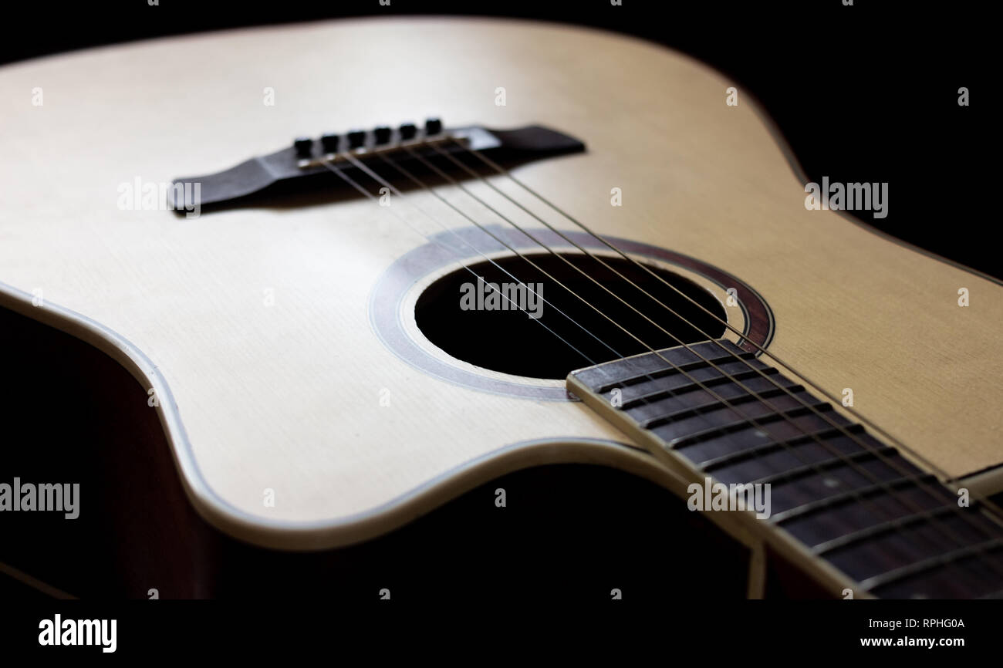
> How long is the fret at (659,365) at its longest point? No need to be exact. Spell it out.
Two inches
